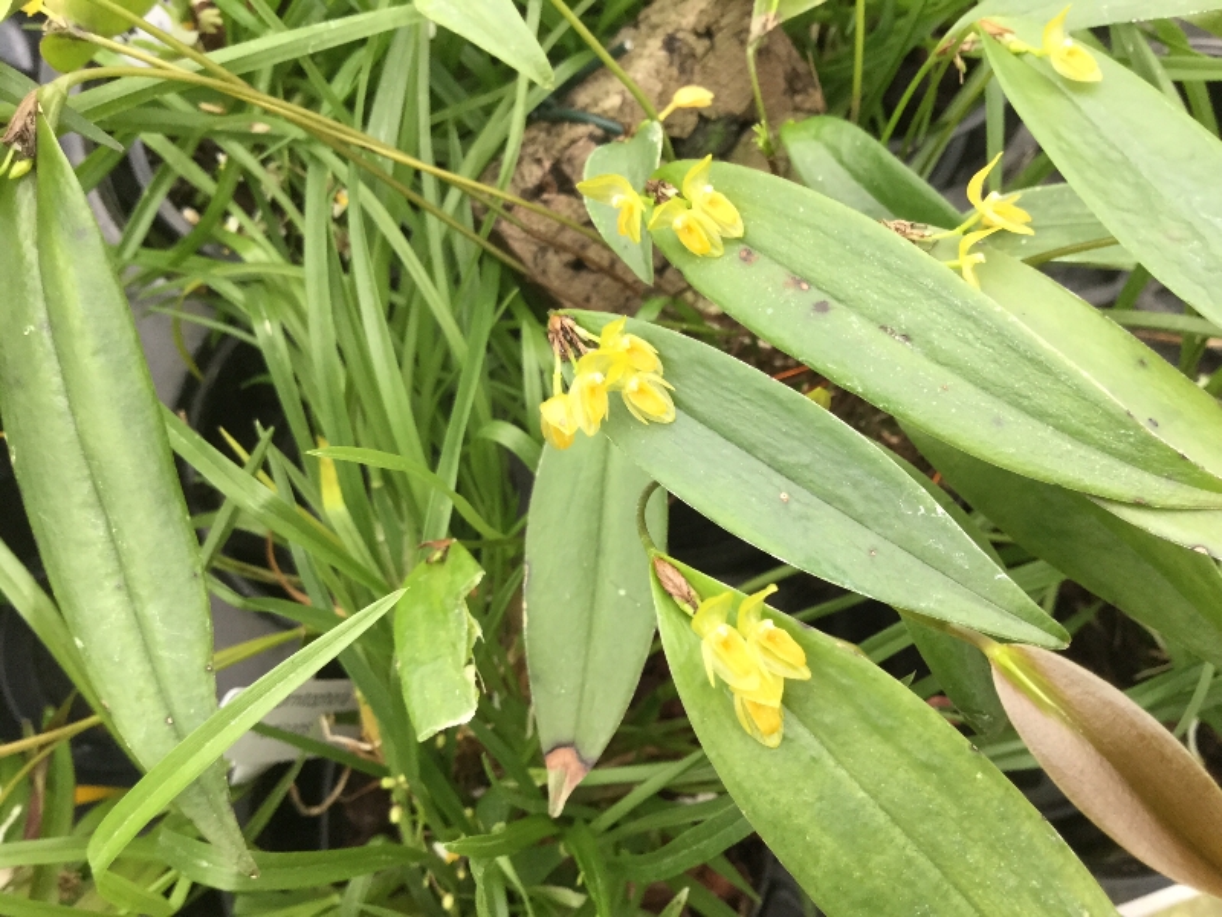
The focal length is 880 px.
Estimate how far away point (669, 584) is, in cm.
15.2
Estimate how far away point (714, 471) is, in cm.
14.9
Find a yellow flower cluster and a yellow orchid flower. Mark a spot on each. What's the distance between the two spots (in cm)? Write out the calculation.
Yellow flower cluster: at (675, 213), depth ≈ 16.1 cm
Yellow orchid flower: at (724, 647), depth ≈ 13.7 cm
Difference in the image plane ≈ 7.5 cm
Depth difference = 16.1 − 13.7 = 2.4 cm
Total distance = √(difference in the image plane² + depth difference²) = √(7.5² + 2.4²) = 7.9 cm
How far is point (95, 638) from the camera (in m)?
0.145
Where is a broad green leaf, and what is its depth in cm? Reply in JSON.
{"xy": [813, 491], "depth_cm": 14.6}
